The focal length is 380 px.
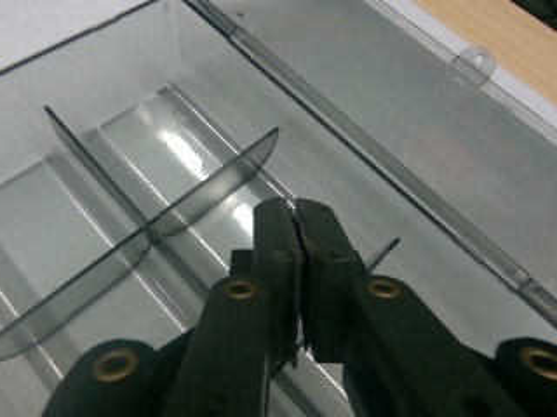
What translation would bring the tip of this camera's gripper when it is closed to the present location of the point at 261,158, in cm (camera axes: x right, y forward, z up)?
(-0.9, 3.8, 2.6)

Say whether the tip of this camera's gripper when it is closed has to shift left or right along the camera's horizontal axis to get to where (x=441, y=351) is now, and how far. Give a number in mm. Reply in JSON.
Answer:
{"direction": "right", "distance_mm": 21}

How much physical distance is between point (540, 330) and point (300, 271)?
129 mm

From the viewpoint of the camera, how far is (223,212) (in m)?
0.150

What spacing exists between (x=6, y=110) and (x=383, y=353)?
0.133 m

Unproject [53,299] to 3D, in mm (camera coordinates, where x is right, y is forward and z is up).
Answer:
(-65, 104, -26)

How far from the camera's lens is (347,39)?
0.207m

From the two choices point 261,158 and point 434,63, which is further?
point 434,63

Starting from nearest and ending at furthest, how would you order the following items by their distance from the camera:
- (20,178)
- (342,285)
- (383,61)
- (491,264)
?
(342,285), (491,264), (20,178), (383,61)

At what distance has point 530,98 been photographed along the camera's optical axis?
211 mm

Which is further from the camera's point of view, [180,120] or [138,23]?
[180,120]

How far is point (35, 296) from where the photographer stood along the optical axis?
12.6cm

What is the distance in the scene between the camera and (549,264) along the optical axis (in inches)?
6.61

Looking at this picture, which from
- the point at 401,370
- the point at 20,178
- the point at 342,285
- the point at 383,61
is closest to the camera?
the point at 401,370

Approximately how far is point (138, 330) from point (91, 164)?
6.1 centimetres

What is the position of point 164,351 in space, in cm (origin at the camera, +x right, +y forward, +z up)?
(-1.9, 6.2, -2.4)

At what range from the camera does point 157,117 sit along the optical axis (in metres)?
0.163

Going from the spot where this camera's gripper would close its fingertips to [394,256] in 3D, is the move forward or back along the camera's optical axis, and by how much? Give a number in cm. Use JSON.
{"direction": "forward", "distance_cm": 4.3}

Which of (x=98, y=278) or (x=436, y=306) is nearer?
(x=98, y=278)

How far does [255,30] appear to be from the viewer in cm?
19.8

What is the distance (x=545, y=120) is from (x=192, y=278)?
198 mm

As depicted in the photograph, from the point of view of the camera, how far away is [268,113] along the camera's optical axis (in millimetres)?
172

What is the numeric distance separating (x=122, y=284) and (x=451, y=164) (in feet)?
0.503

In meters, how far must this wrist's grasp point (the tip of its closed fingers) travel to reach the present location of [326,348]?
0.041

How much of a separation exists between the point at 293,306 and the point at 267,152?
81mm

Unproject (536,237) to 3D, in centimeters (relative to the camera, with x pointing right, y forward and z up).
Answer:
(11.4, 17.3, -1.3)

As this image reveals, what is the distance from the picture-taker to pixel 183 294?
134 millimetres
